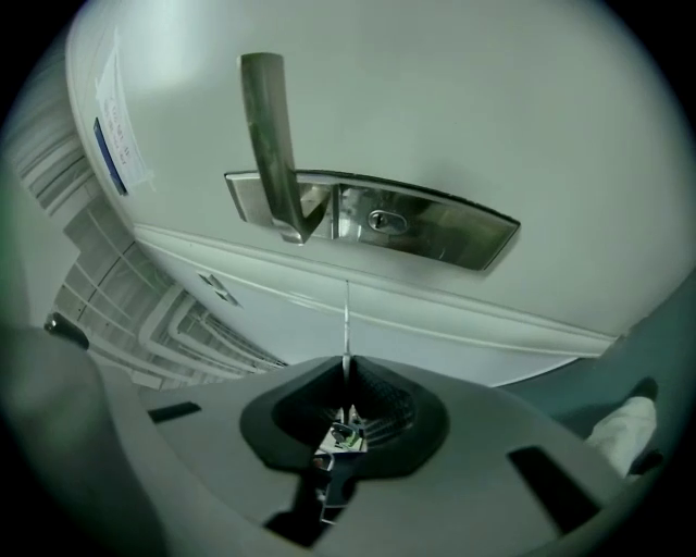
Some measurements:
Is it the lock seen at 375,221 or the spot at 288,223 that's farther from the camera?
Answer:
lock seen at 375,221
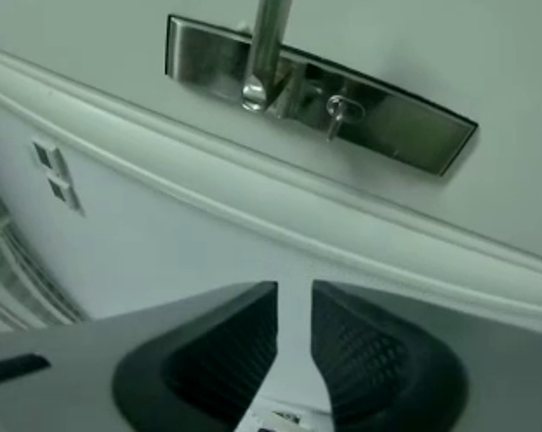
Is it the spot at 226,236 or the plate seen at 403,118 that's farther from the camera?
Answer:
spot at 226,236
